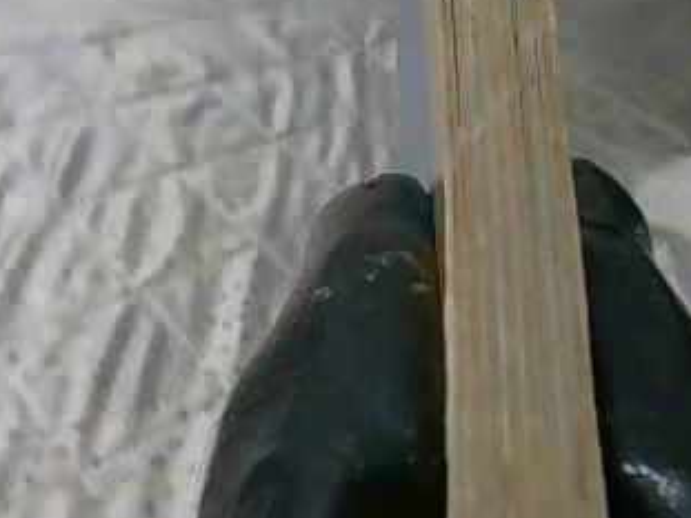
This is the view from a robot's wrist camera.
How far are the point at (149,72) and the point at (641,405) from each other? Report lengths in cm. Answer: 78.5 cm
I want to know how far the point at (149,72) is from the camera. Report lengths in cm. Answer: 80.4 cm
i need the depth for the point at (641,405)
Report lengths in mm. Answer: 63 mm
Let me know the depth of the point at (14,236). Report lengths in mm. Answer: 631 mm
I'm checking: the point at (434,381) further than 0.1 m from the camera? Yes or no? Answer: no
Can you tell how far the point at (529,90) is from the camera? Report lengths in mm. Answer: 71 mm
